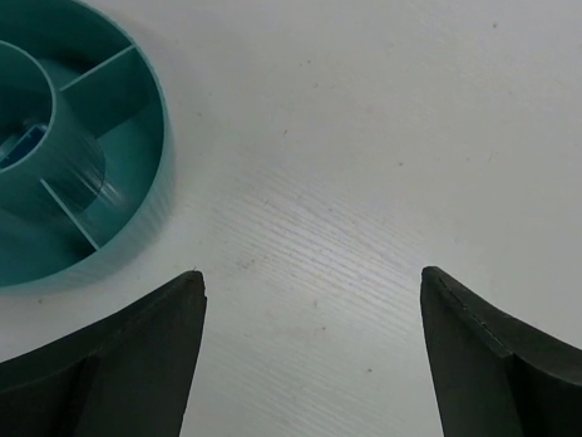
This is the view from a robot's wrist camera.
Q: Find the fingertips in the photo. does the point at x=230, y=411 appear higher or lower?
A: Lower.
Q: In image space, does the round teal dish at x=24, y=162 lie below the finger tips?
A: No.
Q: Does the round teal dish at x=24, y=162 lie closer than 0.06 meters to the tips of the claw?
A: No.
